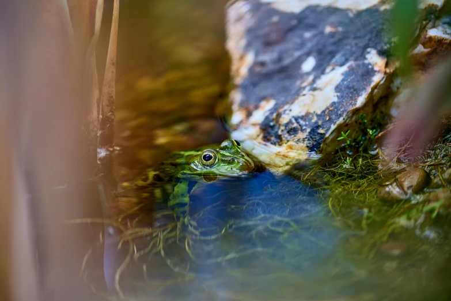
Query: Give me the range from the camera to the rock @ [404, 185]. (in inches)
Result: The camera is 6.4 inches from the rock @ [404, 185].
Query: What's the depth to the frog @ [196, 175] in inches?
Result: Around 8.1 inches.
